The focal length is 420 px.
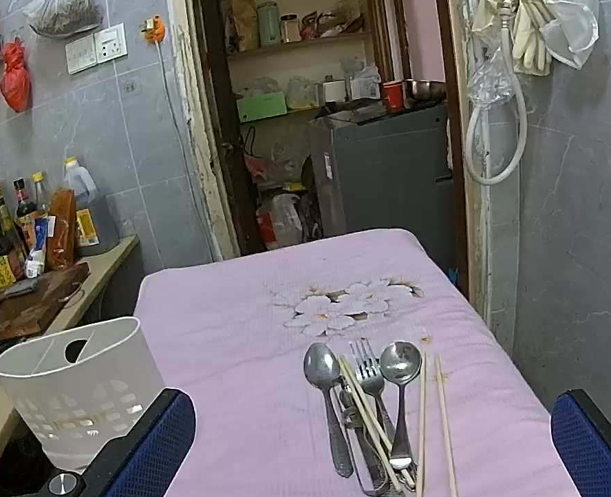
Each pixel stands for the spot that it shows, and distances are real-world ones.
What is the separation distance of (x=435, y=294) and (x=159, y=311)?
416 mm

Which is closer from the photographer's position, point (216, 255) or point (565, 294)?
point (565, 294)

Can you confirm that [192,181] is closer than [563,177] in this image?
No

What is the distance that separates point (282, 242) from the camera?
6.619 ft

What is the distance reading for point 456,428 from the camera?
327 millimetres

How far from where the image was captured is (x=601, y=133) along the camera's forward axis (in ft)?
2.224

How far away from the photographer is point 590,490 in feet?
0.224

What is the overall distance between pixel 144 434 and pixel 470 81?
1.125 m

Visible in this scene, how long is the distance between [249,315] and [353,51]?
2036 mm

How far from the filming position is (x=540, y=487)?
9.47 inches

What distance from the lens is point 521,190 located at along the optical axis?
1.072 meters

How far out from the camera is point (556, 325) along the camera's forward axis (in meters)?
0.984

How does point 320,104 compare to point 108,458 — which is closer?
point 108,458

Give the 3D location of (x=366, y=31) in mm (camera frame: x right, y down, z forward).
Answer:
(298, -1204, 2106)

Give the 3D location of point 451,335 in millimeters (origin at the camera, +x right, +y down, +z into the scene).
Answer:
(164, 98, 450)

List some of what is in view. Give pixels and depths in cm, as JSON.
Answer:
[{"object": "fork", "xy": [370, 376], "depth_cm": 41.8}, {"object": "counter", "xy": [256, 290], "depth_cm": 65.4}]

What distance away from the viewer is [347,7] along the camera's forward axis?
81.80 inches

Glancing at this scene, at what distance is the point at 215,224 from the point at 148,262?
0.220 metres
